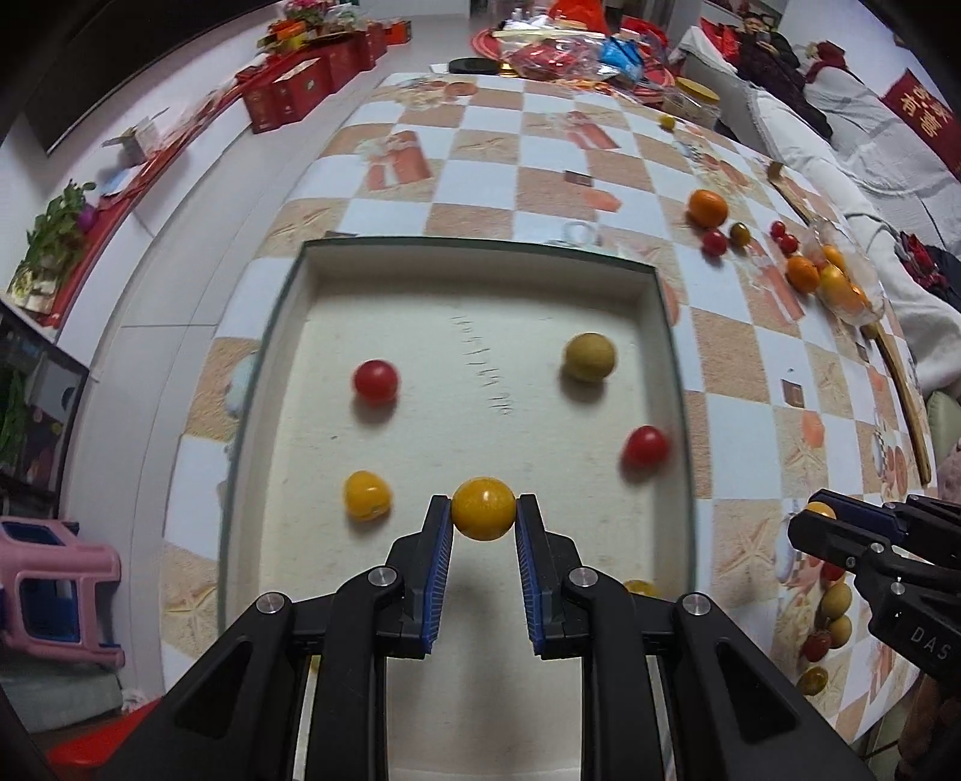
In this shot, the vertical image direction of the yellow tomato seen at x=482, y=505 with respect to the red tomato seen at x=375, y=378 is down.
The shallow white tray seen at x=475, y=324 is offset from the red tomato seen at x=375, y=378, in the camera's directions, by 1.8 inches right, 1.3 inches up and 1.3 inches forward.
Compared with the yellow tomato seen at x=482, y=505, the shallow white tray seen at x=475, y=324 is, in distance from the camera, farther.
